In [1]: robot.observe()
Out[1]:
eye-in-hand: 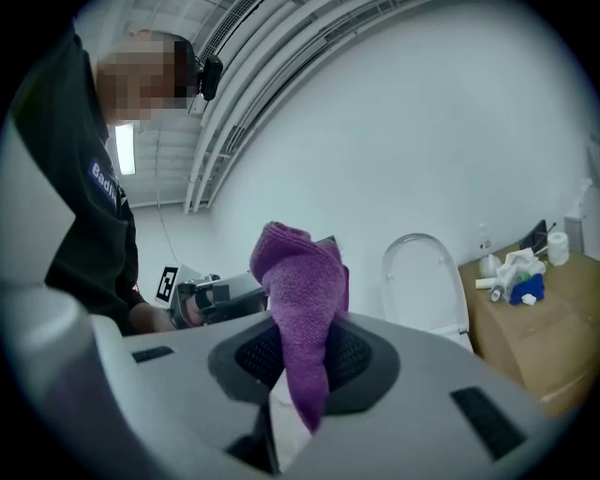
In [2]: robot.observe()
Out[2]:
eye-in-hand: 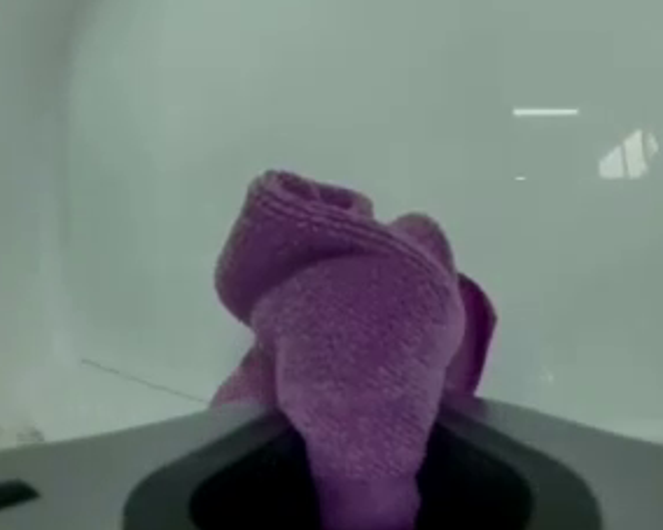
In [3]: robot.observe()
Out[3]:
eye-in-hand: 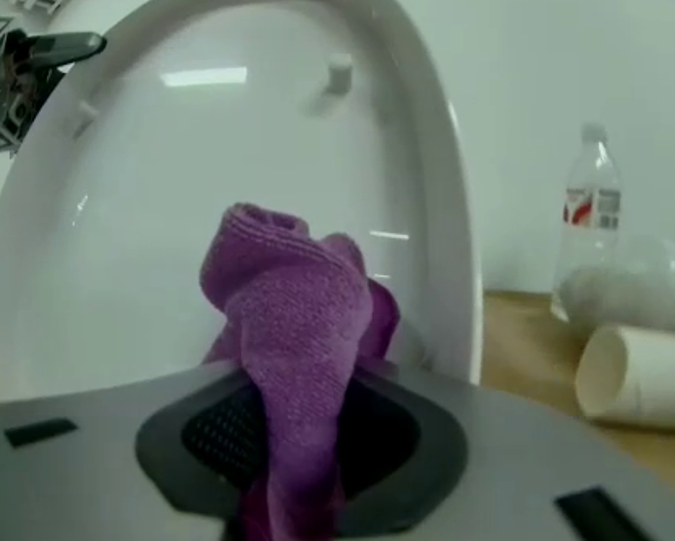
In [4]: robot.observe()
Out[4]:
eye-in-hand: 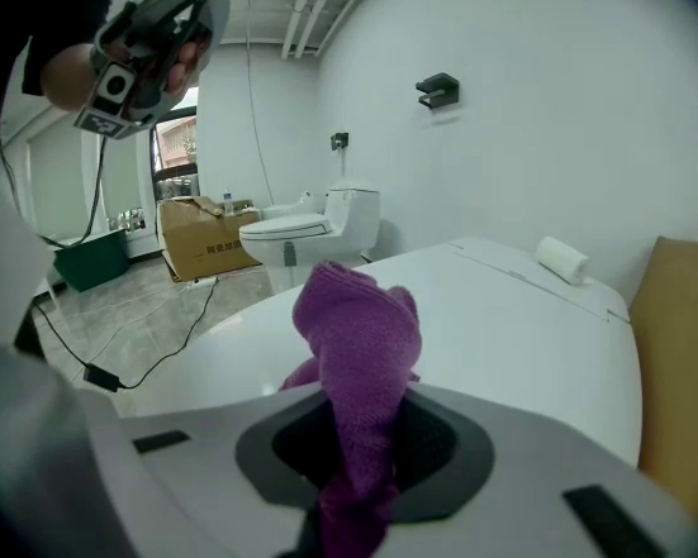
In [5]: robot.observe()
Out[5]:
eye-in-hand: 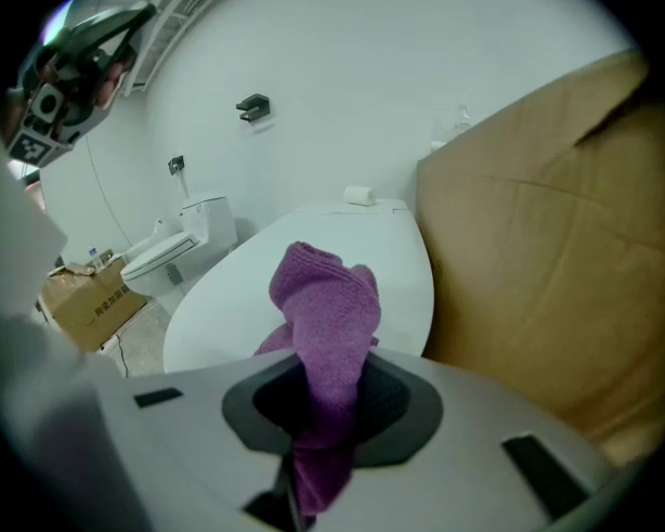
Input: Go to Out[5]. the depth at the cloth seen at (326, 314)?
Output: About 86 mm from the camera.
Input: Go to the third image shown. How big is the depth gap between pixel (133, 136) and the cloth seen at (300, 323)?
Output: Roughly 67 mm.
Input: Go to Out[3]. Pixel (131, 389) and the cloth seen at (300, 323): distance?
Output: My estimate is 61 mm.
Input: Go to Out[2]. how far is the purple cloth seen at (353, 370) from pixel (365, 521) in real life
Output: It's about 41 mm.
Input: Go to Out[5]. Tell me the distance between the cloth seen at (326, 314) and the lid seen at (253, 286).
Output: That's roughly 175 mm.
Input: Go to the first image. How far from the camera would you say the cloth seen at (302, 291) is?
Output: The depth is 80 mm.
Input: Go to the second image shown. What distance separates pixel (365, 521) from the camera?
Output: I'd say 79 mm.
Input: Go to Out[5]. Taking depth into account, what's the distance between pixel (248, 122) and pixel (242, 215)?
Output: That's roughly 627 mm.
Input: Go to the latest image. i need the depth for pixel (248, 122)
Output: I'd say 712 mm.
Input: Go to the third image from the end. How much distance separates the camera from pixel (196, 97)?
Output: Roughly 142 mm from the viewpoint.
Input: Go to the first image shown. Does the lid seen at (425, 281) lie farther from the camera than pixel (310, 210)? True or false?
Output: False.
